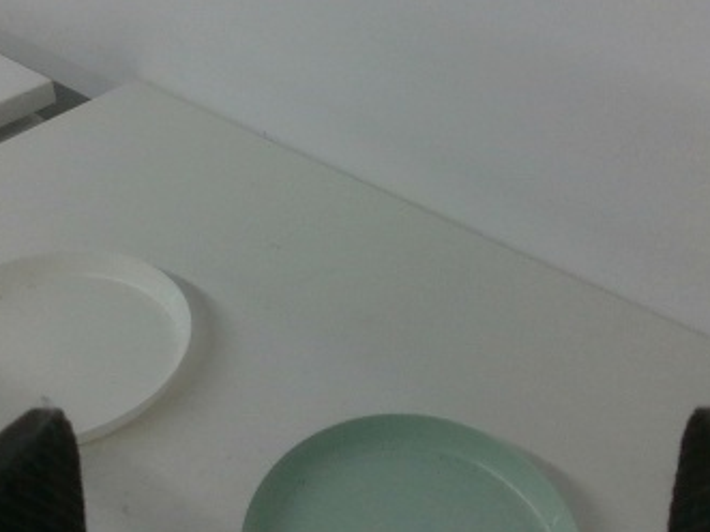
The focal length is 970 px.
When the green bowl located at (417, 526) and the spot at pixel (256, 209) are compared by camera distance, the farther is the spot at pixel (256, 209).
